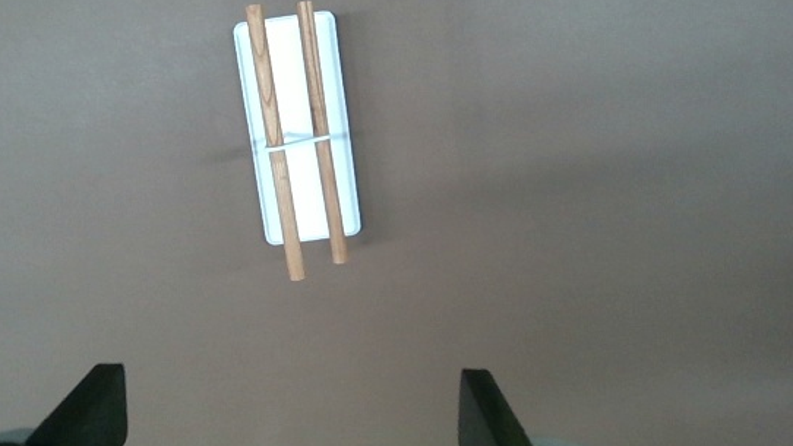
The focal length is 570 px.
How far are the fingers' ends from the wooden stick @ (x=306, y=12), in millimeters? Something like 389 mm.
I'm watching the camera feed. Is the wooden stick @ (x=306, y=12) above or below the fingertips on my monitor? In the 2D image, the wooden stick @ (x=306, y=12) is above the fingertips.
